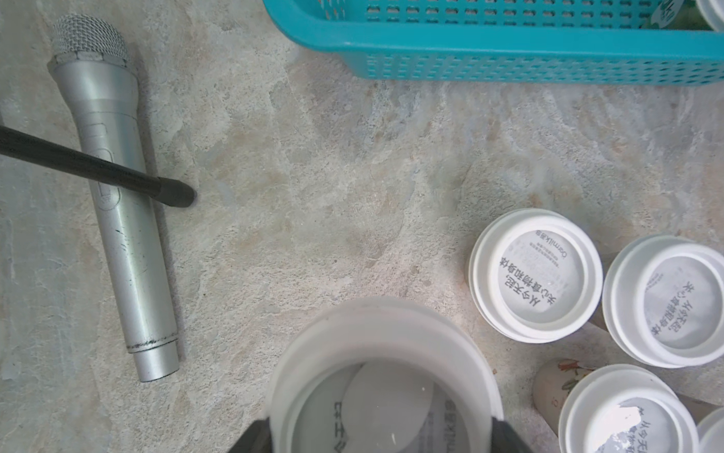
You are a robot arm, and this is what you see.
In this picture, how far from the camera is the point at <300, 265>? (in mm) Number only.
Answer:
264
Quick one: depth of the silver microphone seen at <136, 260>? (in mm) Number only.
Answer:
242
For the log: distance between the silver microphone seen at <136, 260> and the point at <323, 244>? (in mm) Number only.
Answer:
123
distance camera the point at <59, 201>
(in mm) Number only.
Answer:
277
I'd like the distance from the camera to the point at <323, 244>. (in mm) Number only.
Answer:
264
